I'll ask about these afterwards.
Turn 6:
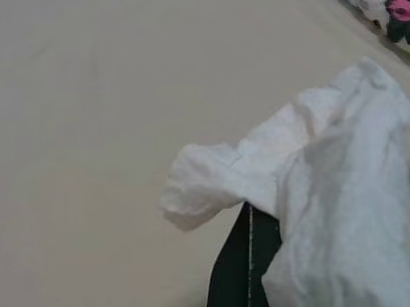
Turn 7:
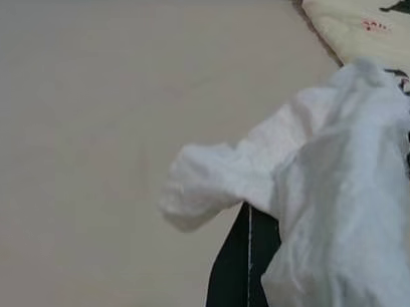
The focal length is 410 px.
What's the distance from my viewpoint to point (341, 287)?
2.7 inches, roughly.

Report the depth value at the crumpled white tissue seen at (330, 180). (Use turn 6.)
3.0 inches from the camera.

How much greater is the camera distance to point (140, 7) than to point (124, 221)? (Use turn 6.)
Depth difference is 10.3 inches.

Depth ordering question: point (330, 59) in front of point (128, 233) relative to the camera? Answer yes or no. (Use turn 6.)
No

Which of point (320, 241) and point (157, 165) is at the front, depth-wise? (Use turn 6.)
Point (320, 241) is nearer the lens.

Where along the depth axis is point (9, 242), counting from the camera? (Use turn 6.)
Approximately 11.3 inches.

